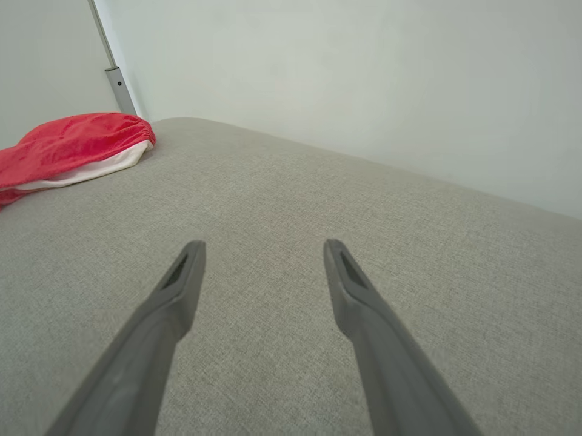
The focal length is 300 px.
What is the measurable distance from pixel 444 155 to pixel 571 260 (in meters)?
0.26

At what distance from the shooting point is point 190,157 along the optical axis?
372 millimetres

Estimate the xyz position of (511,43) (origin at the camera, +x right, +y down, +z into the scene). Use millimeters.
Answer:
(252, -199, 337)

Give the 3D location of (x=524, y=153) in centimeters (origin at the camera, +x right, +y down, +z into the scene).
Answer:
(29.9, -8.3, 38.7)

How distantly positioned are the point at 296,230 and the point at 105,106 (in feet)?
2.97

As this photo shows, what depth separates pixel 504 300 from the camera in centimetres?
19.2

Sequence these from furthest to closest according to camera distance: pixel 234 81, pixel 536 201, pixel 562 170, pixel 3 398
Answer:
1. pixel 234 81
2. pixel 536 201
3. pixel 562 170
4. pixel 3 398

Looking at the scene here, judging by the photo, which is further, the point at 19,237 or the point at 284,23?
the point at 284,23

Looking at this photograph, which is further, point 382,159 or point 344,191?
point 382,159

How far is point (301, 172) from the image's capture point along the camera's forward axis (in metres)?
0.33

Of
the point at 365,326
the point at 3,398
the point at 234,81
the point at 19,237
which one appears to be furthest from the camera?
the point at 234,81

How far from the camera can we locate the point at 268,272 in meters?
0.21

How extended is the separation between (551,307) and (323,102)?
440 millimetres

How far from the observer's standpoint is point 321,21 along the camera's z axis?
0.45m

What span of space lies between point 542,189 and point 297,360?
1.359 ft

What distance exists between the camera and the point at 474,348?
6.64 inches

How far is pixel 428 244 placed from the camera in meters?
0.23

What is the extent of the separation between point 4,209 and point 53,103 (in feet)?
2.00

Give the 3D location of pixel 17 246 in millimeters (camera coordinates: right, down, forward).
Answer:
(-266, 28, 265)

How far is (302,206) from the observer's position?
0.27m

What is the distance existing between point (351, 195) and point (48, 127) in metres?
0.42

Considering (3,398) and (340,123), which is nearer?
(3,398)

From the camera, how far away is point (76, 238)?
26.0cm
